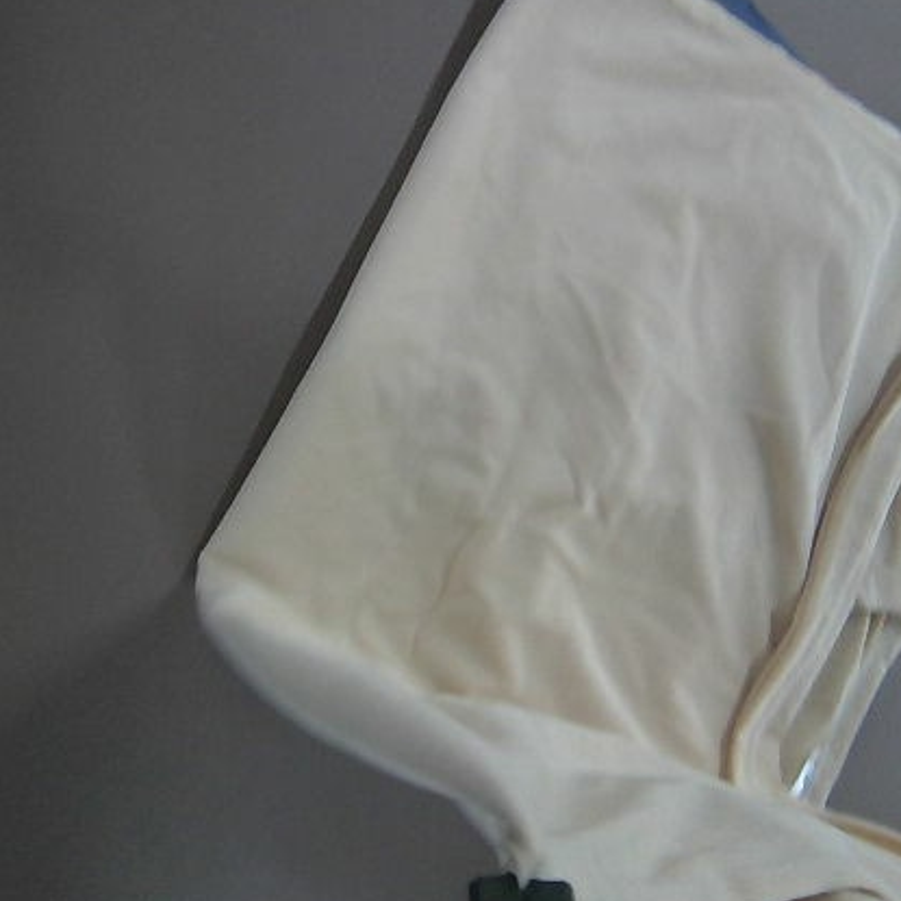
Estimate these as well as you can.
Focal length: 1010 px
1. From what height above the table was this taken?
~29 cm.
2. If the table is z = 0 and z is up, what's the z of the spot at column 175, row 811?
~0 cm.
